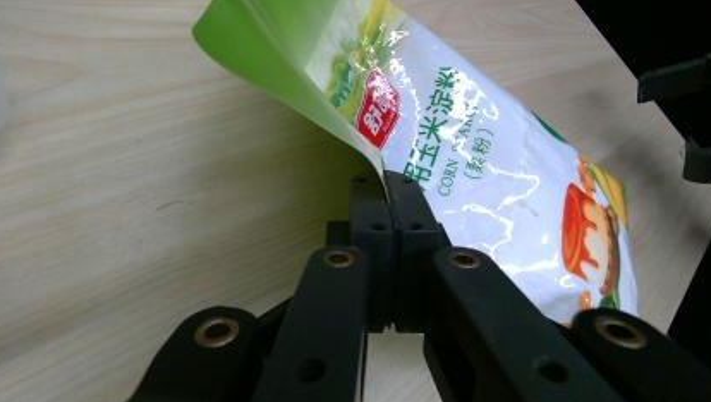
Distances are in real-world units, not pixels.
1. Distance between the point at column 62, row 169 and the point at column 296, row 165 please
8.0 centimeters
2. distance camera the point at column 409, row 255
8.3 centimeters
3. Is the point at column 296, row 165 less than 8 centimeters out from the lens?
no
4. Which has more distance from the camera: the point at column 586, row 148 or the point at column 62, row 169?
the point at column 586, row 148
